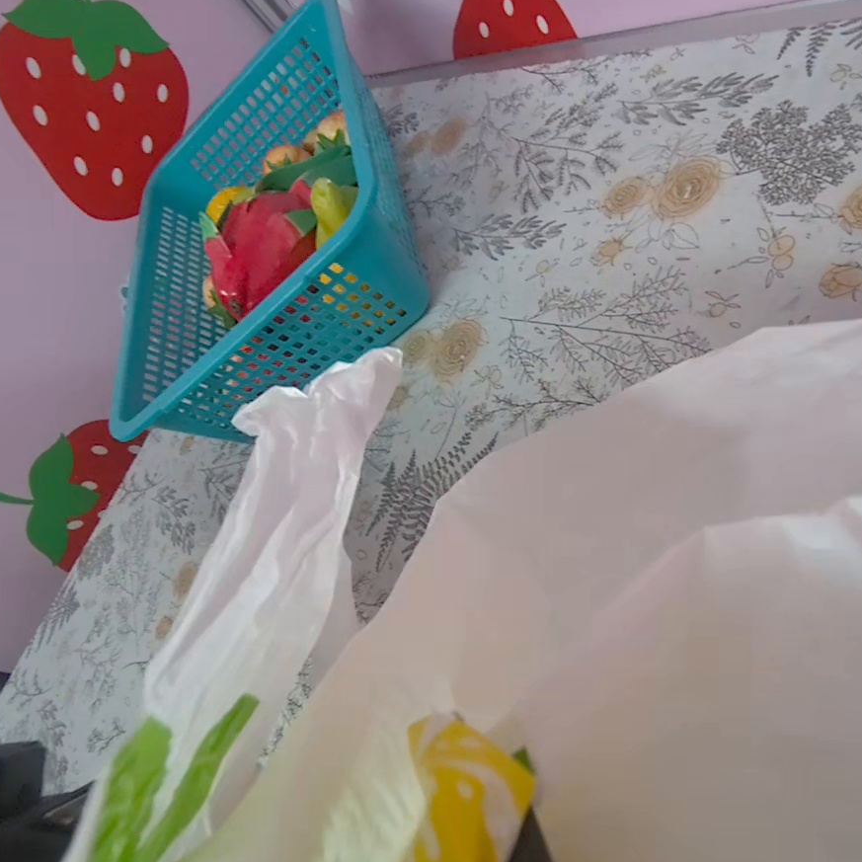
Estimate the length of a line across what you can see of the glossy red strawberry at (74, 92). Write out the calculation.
True size ≈ 16.1 cm
Opposite edges: (25, 139), (148, 23)
Size in pixels = √((148 − 25)² + (139 − 23)²) = 169 px
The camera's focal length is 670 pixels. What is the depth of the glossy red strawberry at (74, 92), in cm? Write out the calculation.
Depth = focal length × true size ÷ size in pixels = 670 × 16.1 ÷ 169 = 63.8 cm
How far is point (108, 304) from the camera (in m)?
0.699
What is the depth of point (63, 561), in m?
0.734
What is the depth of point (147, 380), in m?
0.524
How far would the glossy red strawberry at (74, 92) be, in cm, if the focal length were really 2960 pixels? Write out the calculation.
Depth = focal length × true size ÷ size in pixels = 2960 × 16.1 ÷ 169 = 282.0 cm
